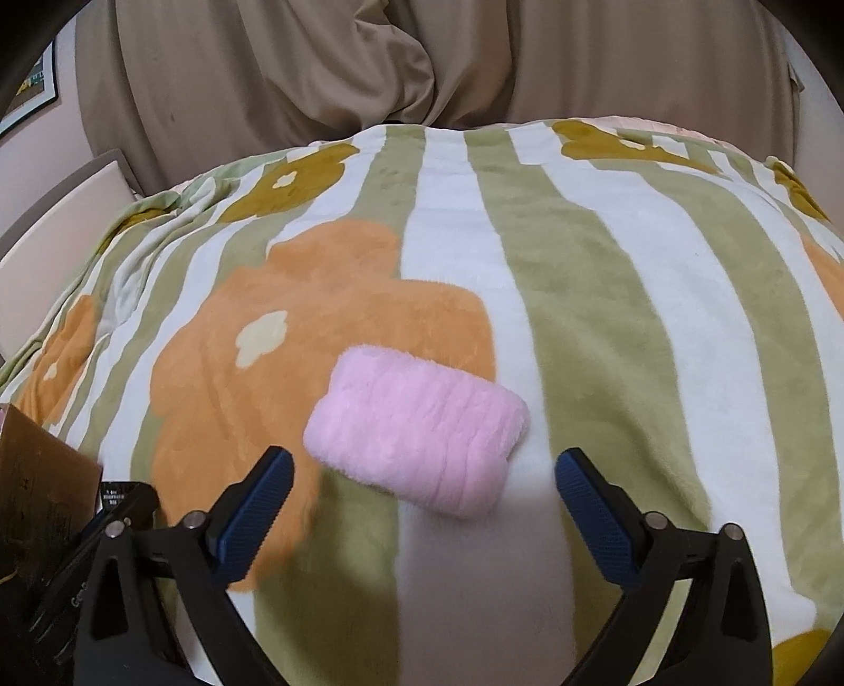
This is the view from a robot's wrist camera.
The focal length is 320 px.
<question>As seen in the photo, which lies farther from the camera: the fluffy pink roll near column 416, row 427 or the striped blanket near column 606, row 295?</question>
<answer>The striped blanket.</answer>
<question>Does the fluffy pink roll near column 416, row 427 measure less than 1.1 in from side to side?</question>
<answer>no</answer>
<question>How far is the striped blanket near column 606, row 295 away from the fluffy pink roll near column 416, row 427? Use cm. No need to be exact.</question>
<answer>Around 12 cm.</answer>
